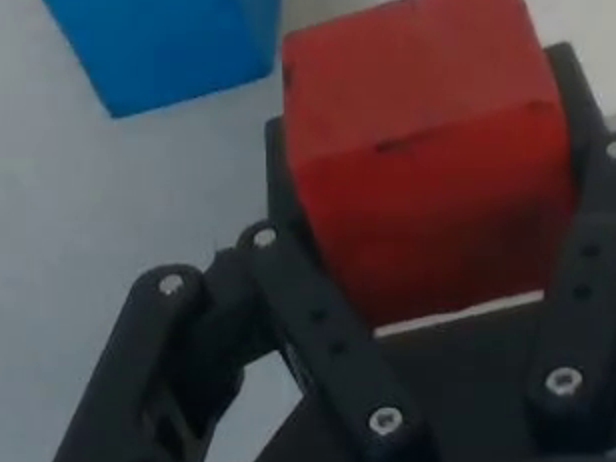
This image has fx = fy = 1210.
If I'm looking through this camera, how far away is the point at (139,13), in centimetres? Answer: 32.7 centimetres
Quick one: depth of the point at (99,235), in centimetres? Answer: 44.2 centimetres
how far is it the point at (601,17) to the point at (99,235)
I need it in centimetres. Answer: 18.9 centimetres
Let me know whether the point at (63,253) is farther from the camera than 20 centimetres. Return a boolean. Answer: True
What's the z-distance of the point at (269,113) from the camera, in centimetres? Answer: 40.5 centimetres
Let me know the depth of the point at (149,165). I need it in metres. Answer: 0.421 metres
